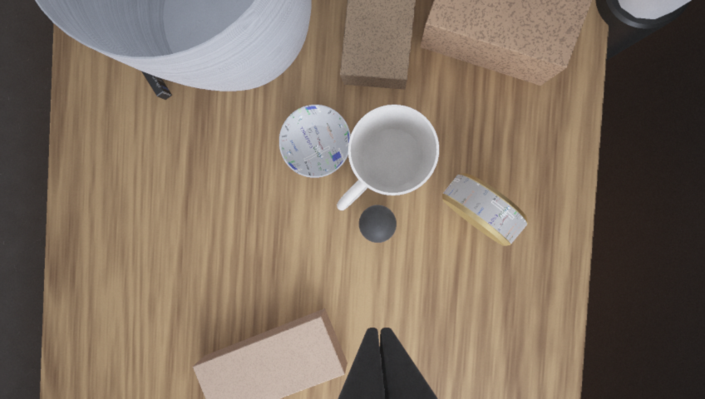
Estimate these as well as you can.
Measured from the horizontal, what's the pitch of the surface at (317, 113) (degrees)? 50°
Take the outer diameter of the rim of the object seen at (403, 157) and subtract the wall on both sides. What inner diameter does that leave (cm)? 8.2 cm
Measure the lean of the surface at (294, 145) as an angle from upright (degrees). 48°
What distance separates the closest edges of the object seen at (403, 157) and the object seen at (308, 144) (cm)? 0.8 cm
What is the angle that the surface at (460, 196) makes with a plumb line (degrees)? 43°
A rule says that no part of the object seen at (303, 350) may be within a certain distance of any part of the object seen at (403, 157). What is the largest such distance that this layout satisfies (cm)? 12.4 cm
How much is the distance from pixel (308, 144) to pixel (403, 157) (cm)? 11.4 cm
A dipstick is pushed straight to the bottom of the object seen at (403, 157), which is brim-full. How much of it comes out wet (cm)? 8.2 cm
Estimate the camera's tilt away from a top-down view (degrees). 5°
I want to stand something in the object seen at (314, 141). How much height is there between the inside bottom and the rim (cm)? 2.2 cm
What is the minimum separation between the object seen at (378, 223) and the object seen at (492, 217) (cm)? 5.5 cm
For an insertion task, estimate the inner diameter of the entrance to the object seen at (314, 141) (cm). 7.9 cm
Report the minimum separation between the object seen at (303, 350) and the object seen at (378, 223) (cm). 10.1 cm
